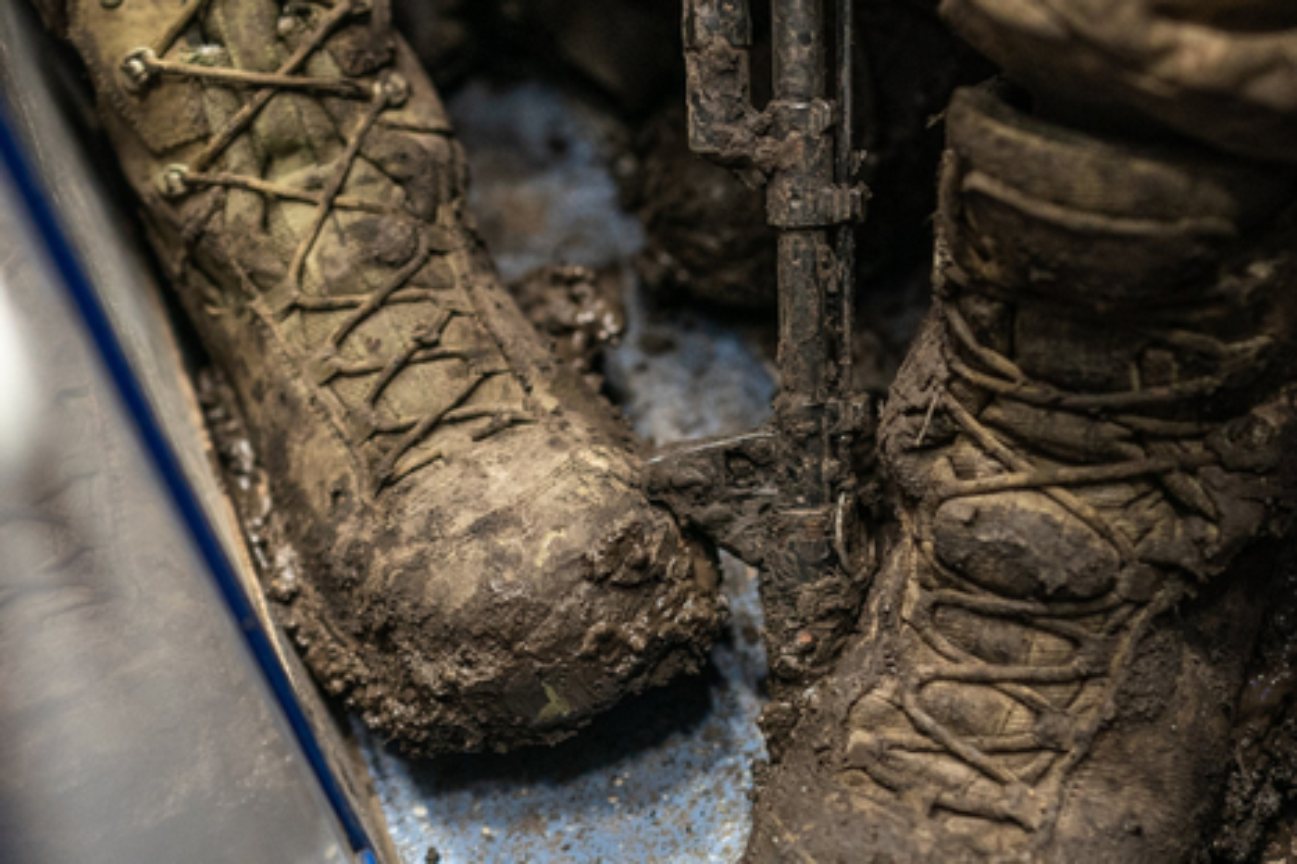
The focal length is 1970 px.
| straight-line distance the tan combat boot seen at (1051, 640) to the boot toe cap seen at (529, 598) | 15.0 cm |
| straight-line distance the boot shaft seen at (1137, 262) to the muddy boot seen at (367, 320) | 27.3 cm |
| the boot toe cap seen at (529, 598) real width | 10.6 cm |
